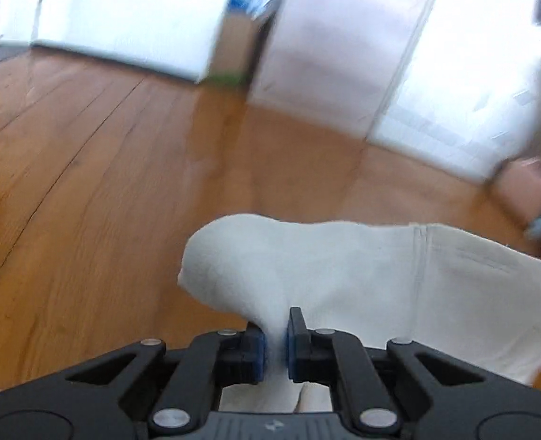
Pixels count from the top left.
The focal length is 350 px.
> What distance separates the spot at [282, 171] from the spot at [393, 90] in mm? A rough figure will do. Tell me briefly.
About 633 mm, straight-line.
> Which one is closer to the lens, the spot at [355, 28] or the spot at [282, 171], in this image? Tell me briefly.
Pretty sure it's the spot at [282, 171].
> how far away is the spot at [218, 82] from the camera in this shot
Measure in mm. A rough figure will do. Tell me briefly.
Its depth is about 1118 mm.
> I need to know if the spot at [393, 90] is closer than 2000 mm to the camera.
Yes
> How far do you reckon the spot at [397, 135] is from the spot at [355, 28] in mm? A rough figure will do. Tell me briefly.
I get 411 mm.
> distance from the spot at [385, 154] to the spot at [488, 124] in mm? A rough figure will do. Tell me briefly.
About 535 mm apart.
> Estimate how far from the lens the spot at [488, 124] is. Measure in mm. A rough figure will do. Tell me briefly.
It's roughly 1165 mm from the lens.
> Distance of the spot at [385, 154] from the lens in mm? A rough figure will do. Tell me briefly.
Its depth is about 1060 mm.
